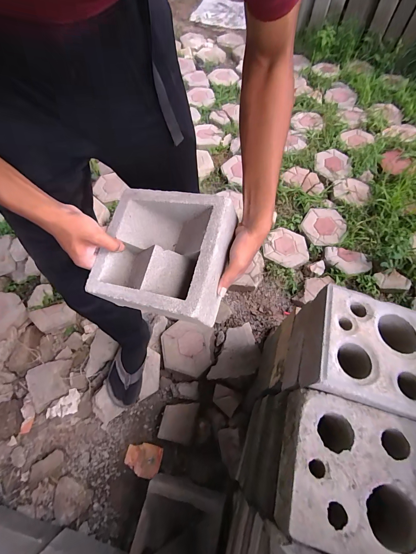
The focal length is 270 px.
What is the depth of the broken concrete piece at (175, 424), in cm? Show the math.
Opposite edges: (195, 402), (184, 445)
Actual size ≈ 13.7 cm
Size in the image = sqrt((195 - 184)^2 + (445 - 402)^2) = 44 px
Distance from the camera = focal length * actual size / size in the image = 270 * 13.7 / 44 = 84.1 cm
